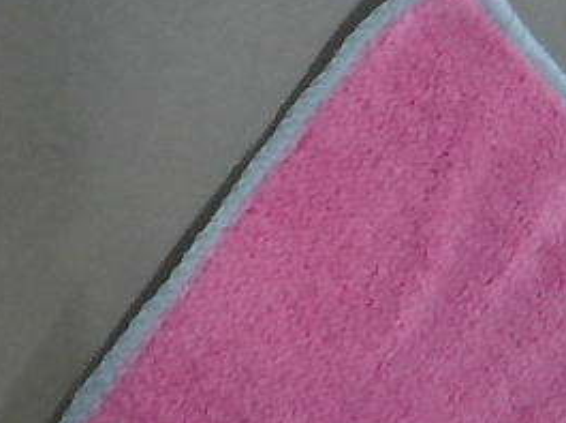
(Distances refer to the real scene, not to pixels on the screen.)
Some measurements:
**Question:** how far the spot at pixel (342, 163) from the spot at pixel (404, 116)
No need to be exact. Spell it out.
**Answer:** Two centimetres.

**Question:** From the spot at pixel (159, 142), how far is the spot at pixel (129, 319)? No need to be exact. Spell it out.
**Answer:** Four centimetres.

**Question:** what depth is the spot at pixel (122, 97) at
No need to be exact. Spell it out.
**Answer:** Twenty centimetres.

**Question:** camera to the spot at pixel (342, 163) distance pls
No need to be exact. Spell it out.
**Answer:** Twenty-three centimetres.

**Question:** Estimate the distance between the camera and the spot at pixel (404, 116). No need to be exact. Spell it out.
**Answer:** Twenty-four centimetres.

